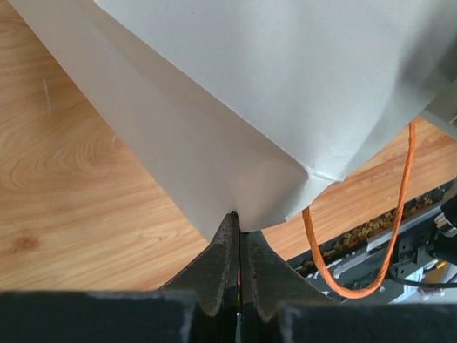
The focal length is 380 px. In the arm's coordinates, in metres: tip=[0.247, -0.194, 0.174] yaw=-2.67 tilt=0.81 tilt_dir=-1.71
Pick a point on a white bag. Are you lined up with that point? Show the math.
White bag: at (256, 70)
Spot straight below the gripper: (127, 151)
Offset right in the picture ~ -0.006 m (measured parallel to the ground, though from here the point appears right of the landing spot)
Offset up in the picture ~ 0.057 m
Picture right, in the arm's axes = (cos(yaw), sin(yaw)) = (cos(-2.67), sin(-2.67)) = (-0.891, -0.454)
Picture up, in the arm's axes = (-sin(yaw), cos(yaw)) = (0.454, -0.891)
Move = offset right * picture right + offset up * picture up = -0.006 * (-0.891, -0.454) + 0.057 * (0.454, -0.891) = (0.031, -0.048) m
New position = tip + move = (0.247, -0.194) + (0.031, -0.048) = (0.278, -0.242) m
Length of the move = sqrt(0.031**2 + (-0.048)**2) = 0.057 m
Lined up (within 0.02 m)? 0.057 >= 0.02, so no
